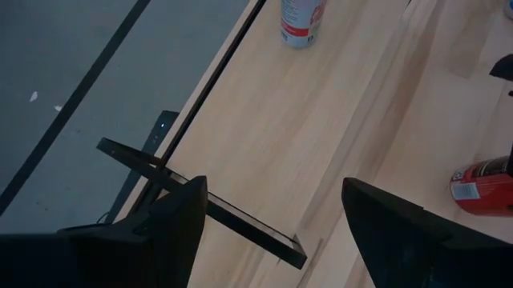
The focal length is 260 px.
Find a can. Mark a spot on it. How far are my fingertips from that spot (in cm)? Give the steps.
Where the fingertips would meet: at (282, 191), depth ≈ 11.0 cm
Can: at (482, 181), depth ≈ 30.1 cm
Ahead = object depth - fingertip depth = 30.1 - 11.0 = 19.1 cm
Right of the fingertips ≈ 25.2 cm
Down from the fingertips ≈ 2.2 cm
Distance = sqrt(ahead^2 + right^2 + down^2) = sqrt(19.1^2 + 25.2^2 + 2.2^2) = 31.7 cm
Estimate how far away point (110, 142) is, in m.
0.225
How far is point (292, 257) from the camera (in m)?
0.192
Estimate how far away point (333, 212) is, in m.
0.370
